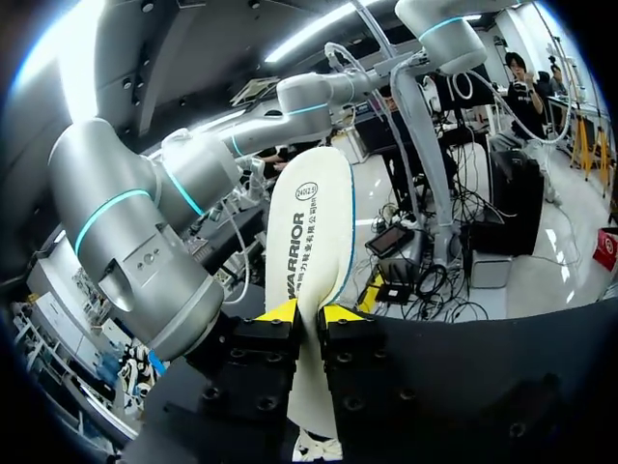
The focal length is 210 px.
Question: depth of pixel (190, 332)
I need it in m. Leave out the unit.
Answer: 0.113

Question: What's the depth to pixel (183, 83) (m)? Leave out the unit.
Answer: 2.734

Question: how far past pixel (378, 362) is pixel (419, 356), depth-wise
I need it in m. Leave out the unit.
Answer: 0.180

